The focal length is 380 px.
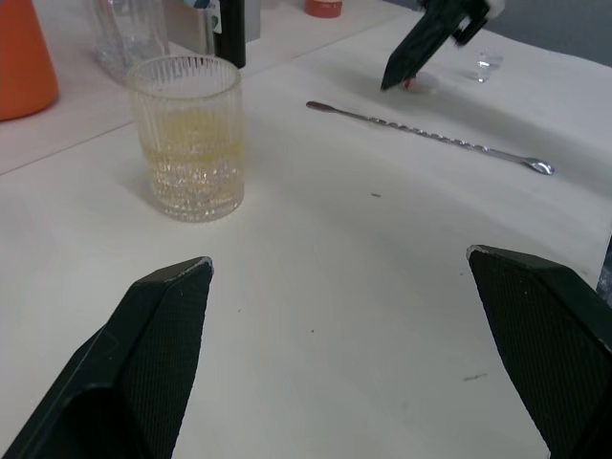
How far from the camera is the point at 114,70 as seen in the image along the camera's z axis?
0.39m

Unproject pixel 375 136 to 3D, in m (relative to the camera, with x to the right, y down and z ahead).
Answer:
(0.070, -0.090, 0.374)

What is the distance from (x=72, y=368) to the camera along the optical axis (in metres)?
0.06

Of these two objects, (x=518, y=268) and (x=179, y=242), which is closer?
(x=518, y=268)

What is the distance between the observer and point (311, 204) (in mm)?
296

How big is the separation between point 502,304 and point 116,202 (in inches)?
10.71

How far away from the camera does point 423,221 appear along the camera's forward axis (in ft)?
0.96

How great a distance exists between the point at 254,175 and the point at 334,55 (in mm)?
280

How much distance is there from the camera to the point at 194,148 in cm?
23.4

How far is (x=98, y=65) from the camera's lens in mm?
435

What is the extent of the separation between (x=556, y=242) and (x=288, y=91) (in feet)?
0.99

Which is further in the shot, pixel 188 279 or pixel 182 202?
pixel 182 202

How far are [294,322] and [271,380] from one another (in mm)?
36

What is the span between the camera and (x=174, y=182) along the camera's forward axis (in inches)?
9.73

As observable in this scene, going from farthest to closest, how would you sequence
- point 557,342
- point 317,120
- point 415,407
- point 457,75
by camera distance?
point 457,75, point 317,120, point 415,407, point 557,342

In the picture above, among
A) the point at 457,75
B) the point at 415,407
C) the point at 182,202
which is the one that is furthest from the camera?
the point at 457,75

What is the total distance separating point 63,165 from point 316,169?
0.21 m

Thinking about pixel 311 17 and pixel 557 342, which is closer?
pixel 557 342

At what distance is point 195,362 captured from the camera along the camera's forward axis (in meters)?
0.09

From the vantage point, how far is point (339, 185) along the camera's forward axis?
1.037ft

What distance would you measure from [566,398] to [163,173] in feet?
0.77

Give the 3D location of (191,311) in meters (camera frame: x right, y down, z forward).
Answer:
(-0.025, 0.019, 0.085)

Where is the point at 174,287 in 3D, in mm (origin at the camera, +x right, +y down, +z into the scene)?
(-26, 12, 77)
